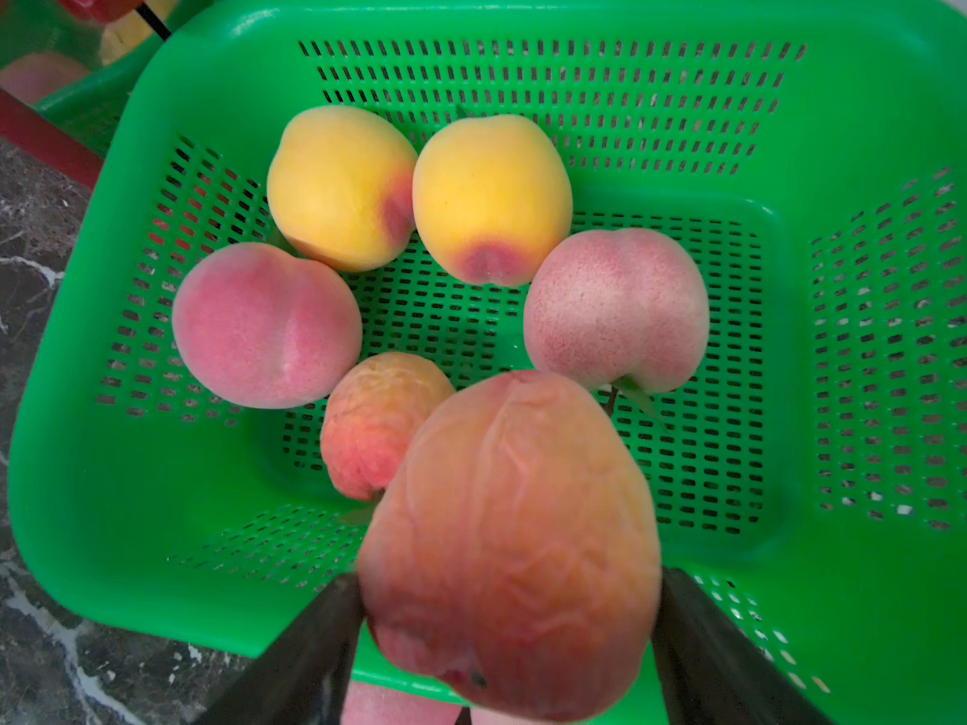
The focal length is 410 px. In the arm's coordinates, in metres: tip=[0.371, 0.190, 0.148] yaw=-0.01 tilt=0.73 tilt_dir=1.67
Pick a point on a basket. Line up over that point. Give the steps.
Basket: at (905, 95)
Going straight down, the gripper lands at: (512, 591)
Error right in the image ≈ 0.158 m
Error up in the image ≈ 0.170 m
Image right, in the arm's axes = (cos(yaw), sin(yaw)) = (cos(-0.01), sin(-0.01)) = (1.000, -0.010)
Image up, in the arm's axes = (-sin(yaw), cos(yaw)) = (0.010, 1.000)
Move = error right × image right + error up × image up = 0.158 × (1.000, -0.010) + 0.170 × (0.010, 1.000) = (0.160, 0.168) m
New position = tip + move = (0.371, 0.190) + (0.160, 0.168) = (0.531, 0.358) m
Length of the move = √(0.160² + 0.168²) = 0.232 m
Lined up before moving (within 0.02 m)? 0.232 ≥ 0.02, so no
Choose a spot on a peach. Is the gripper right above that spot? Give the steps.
Peach: at (509, 501)
Going straight down, the gripper lands at: (512, 591)
Error right in the image ≈ 0.001 m
Error up in the image ≈ 0.020 m
Image right, in the arm's axes = (cos(yaw), sin(yaw)) = (cos(-0.01), sin(-0.01)) = (1.000, -0.010)
Image up, in the arm's axes = (-sin(yaw), cos(yaw)) = (0.010, 1.000)
Move = error right × image right + error up × image up = 0.001 × (1.000, -0.010) + 0.020 × (0.010, 1.000) = (0.001, 0.020) m
New position = tip + move = (0.371, 0.190) + (0.001, 0.020) = (0.372, 0.210) m
Length of the move = √(0.001² + 0.020²) = 0.02002 m
Lined up (within 0.02 m)? 0.02002 ≥ 0.02, so no
